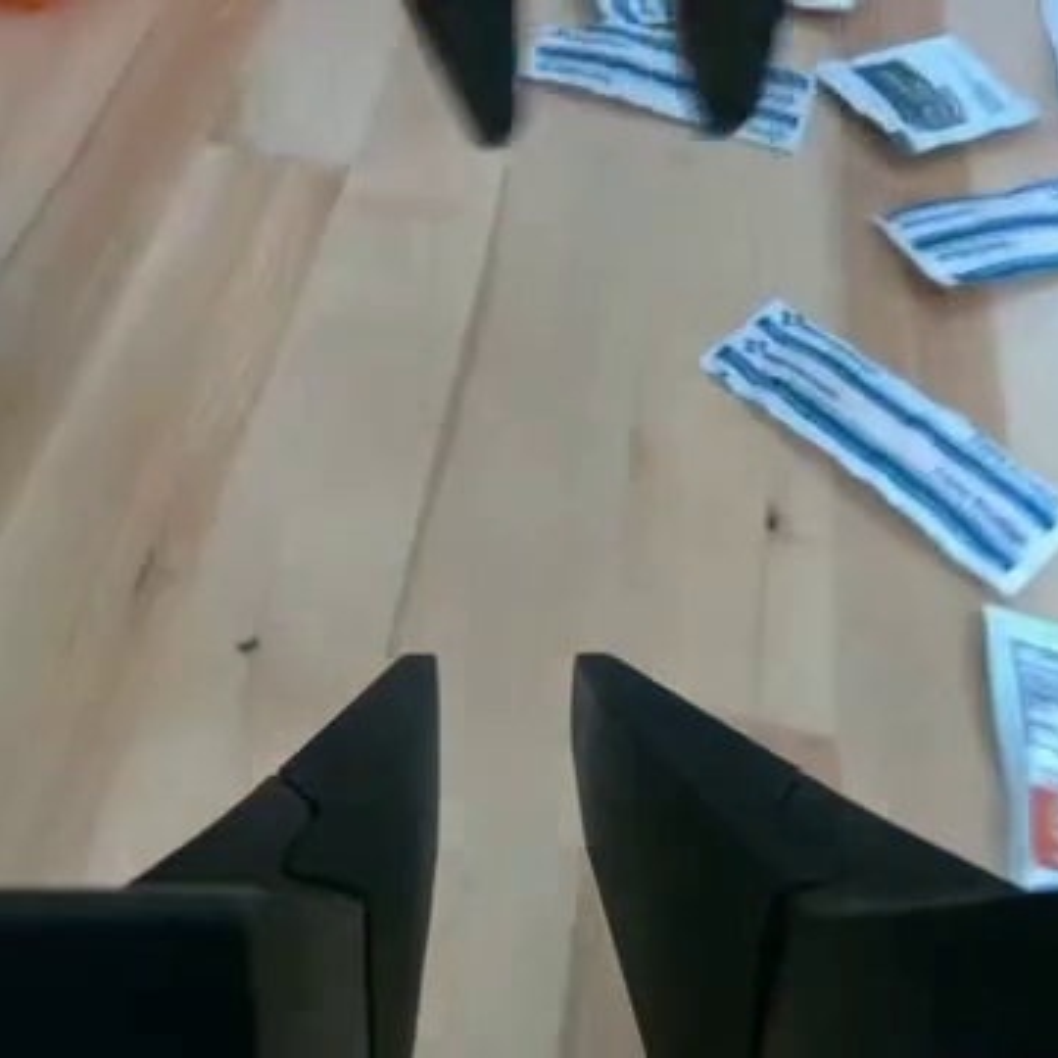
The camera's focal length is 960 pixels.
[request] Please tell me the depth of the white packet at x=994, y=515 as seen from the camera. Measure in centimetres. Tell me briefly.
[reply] The white packet at x=994, y=515 appears at a camera distance of 22 centimetres.
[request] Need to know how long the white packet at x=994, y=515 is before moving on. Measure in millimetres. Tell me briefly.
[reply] Judging from the image, the white packet at x=994, y=515 is about 89 millimetres long.
